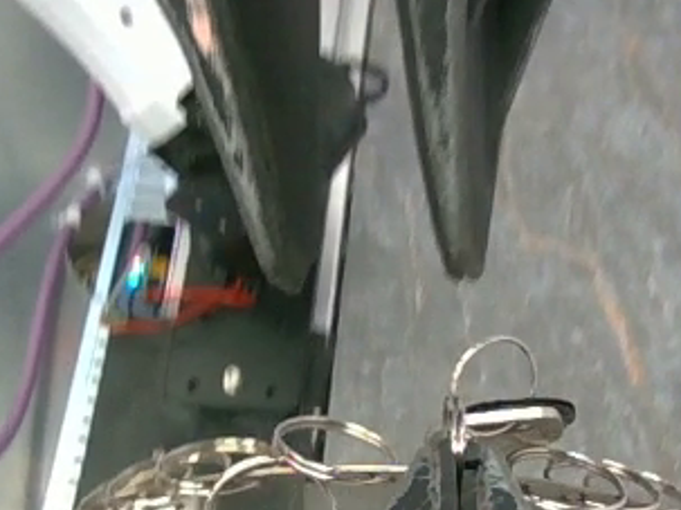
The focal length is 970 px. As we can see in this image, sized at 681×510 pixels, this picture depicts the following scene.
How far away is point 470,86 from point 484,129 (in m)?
0.01

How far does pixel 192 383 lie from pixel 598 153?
276 millimetres

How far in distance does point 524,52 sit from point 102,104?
0.47 m

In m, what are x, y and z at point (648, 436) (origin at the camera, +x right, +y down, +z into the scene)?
(0.164, 0.096, 0.496)

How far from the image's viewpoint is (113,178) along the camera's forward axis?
577mm

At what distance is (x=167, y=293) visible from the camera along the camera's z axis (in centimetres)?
53.3

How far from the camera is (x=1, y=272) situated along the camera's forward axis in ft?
1.80

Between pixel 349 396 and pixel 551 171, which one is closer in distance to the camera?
pixel 349 396

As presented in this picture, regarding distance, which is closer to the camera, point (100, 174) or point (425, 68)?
point (425, 68)

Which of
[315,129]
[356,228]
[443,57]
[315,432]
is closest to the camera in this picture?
[443,57]

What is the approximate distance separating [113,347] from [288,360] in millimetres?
91

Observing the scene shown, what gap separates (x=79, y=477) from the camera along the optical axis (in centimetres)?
48.9

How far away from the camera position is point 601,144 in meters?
0.59

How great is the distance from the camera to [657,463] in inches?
19.21

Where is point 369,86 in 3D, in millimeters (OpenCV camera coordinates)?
(20, -102, 610)

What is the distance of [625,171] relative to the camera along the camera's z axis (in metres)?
0.58

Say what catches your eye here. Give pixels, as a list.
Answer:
- small dark-headed key (513, 416)

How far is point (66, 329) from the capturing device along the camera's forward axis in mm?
530
